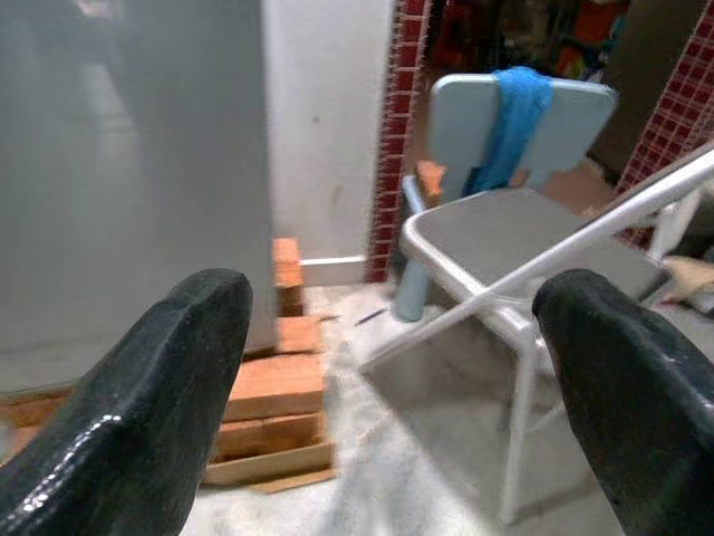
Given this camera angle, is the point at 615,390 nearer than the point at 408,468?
Yes

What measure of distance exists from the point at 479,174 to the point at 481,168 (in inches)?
0.64

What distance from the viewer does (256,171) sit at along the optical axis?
0.616m

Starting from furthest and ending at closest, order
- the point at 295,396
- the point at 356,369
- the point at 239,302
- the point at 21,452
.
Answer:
the point at 356,369
the point at 295,396
the point at 239,302
the point at 21,452

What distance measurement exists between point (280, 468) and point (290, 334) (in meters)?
0.248

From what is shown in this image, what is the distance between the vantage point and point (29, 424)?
0.834 m

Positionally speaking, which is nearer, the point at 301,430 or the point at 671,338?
the point at 671,338

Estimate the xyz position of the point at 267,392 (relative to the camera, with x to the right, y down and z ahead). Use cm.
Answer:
(-15.2, 22.3, 79.3)

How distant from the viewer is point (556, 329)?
0.093 metres

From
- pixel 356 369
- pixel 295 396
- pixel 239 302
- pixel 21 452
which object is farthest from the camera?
pixel 356 369

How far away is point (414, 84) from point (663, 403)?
40.71 inches

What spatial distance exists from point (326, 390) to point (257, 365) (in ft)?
0.792

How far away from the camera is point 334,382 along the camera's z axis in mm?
1039

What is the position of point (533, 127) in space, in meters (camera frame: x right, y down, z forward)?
(0.352, -0.268, 0.877)

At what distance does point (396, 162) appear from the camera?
110.3 centimetres

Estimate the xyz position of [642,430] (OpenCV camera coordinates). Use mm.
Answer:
(44, 25, 68)

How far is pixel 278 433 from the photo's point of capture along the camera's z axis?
83.4 centimetres

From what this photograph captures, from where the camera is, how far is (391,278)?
4.406 feet

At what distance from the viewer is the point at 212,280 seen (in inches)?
3.42

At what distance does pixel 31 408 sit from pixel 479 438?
861 mm

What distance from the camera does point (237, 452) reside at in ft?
2.750

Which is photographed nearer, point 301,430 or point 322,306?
point 301,430
